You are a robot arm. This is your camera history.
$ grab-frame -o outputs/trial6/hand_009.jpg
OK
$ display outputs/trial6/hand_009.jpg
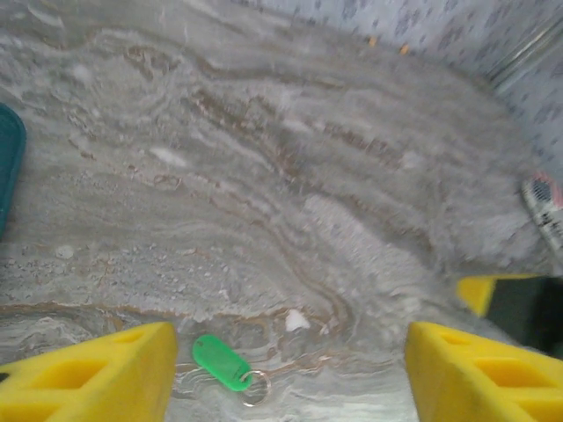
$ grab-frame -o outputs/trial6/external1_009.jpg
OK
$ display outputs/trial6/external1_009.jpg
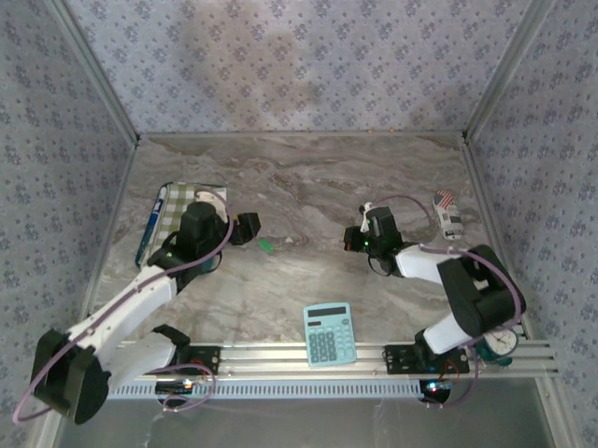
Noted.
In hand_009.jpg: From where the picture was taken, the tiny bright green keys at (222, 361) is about 243 millimeters away.
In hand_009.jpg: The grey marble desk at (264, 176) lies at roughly 343 millimeters from the camera.
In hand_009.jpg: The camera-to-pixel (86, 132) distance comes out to 284 millimeters.
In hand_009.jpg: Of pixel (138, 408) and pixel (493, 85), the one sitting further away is pixel (493, 85).
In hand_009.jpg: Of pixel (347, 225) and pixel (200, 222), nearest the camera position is pixel (200, 222).
